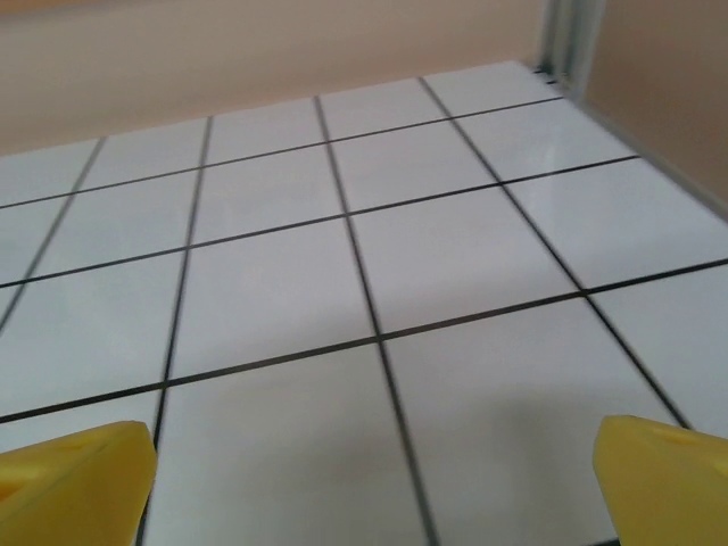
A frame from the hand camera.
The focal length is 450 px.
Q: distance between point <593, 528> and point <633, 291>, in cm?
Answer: 11.3 centimeters
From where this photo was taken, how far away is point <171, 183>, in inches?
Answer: 13.2 inches
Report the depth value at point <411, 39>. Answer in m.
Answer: 0.433 meters
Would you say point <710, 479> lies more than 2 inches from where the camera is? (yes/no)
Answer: yes
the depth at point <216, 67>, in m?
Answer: 0.419 meters
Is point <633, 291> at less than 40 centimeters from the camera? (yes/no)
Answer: yes
